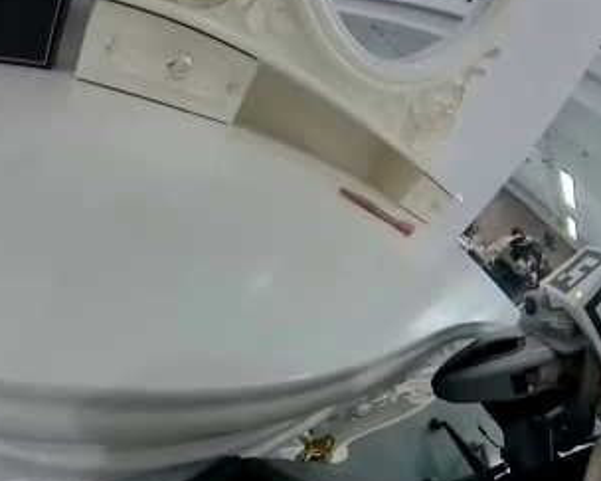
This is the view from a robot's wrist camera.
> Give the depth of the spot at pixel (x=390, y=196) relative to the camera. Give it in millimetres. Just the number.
634
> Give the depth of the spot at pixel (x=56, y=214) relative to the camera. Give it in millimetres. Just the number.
90
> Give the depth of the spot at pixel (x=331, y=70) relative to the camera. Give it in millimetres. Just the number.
486
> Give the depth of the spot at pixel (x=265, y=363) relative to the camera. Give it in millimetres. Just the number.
87
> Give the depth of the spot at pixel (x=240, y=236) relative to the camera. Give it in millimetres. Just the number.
149
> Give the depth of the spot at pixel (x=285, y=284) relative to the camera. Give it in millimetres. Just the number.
136
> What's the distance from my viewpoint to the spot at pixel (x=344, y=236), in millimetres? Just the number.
240
